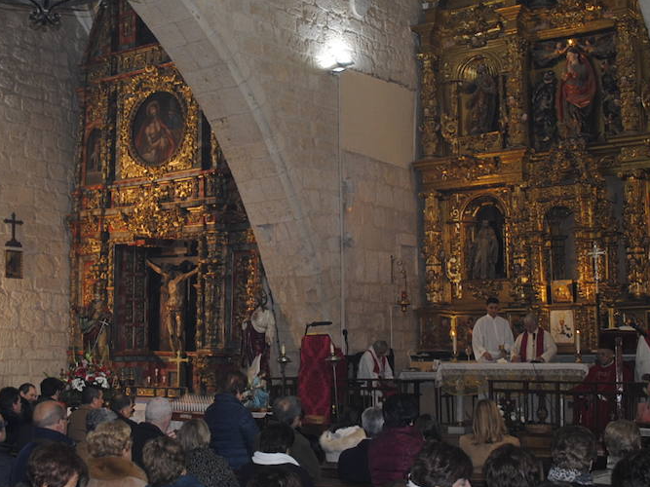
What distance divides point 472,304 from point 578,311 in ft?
5.39

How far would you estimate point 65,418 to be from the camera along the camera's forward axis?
21.2 feet

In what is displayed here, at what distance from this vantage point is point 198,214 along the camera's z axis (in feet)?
56.6

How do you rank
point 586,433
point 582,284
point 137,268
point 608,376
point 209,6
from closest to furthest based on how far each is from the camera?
point 586,433
point 608,376
point 209,6
point 582,284
point 137,268

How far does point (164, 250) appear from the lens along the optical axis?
18.6 m

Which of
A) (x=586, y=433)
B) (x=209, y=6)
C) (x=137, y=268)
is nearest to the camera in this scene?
(x=586, y=433)

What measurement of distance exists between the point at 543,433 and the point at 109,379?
8939mm

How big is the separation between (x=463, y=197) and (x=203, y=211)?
4302 millimetres

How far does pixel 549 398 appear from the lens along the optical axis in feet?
43.2

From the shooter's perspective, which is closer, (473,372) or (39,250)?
(473,372)

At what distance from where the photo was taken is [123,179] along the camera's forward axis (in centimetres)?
1798

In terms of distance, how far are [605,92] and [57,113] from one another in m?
9.57

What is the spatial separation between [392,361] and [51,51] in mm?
8936

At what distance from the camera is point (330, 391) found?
42.6ft

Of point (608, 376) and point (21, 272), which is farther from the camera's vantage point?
point (21, 272)

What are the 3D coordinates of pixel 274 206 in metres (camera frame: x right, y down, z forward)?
(-0.71, -0.51, 14.11)

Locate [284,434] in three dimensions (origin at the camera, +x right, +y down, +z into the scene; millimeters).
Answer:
(-227, 1041, 5583)

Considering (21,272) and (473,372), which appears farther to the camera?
(21,272)

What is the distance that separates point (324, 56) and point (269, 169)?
221 cm

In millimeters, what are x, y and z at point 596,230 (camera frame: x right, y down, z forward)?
(3942, -201, 15361)

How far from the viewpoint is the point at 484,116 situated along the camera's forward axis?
54.9ft

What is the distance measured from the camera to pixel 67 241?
60.6ft

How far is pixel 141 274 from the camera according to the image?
1836 cm
